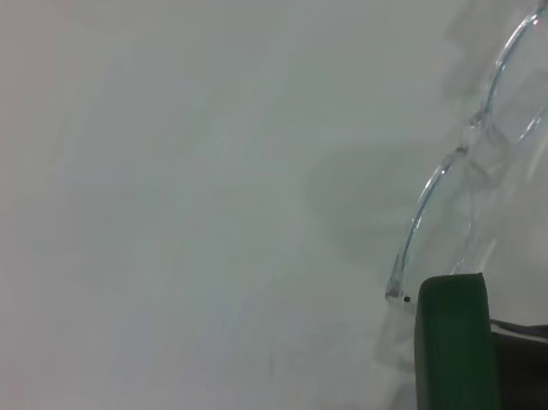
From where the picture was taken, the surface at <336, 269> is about 31.8 centimetres away.
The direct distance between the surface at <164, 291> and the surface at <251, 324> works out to 5.0 centimetres.
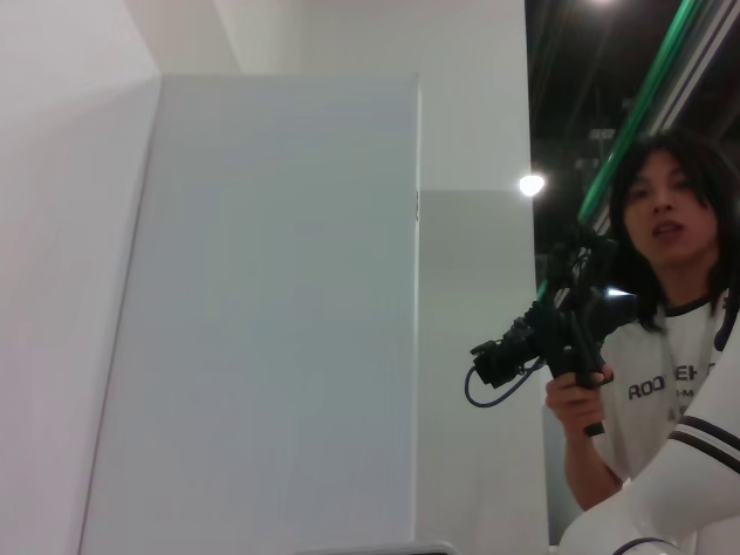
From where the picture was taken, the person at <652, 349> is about 117.0 centimetres away.
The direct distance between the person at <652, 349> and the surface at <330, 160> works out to 60.6 centimetres.
